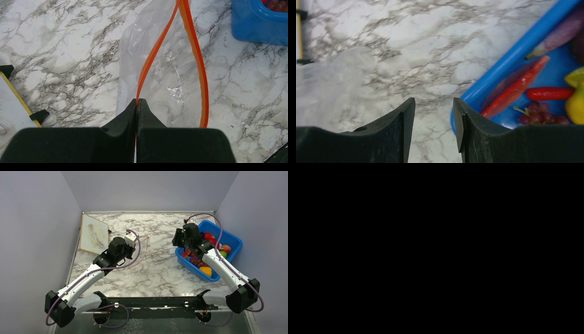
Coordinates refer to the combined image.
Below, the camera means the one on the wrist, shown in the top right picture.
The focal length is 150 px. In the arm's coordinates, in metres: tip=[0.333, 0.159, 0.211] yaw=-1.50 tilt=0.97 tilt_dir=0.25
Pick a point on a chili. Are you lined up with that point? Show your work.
Chili: pixel (551, 93)
Spot straight below the gripper: (459, 96)
Offset right in the picture: about 0.171 m
Offset up in the picture: about 0.003 m
Picture right, in the arm's axes = (cos(yaw), sin(yaw)) = (cos(-1.50), sin(-1.50)) = (0.071, -0.997)
Picture up, in the arm's axes = (-sin(yaw), cos(yaw)) = (0.997, 0.071)
Move = offset right * picture right + offset up * picture up = 0.171 * (0.071, -0.997) + 0.003 * (0.997, 0.071) = (0.015, -0.170) m
Target = tip + move = (0.333, 0.159) + (0.015, -0.170) = (0.348, -0.011) m
Length of the move = sqrt(0.015^2 + (-0.170)^2) = 0.171 m
Lined up (within 0.02 m)? 0.171 >= 0.02, so no
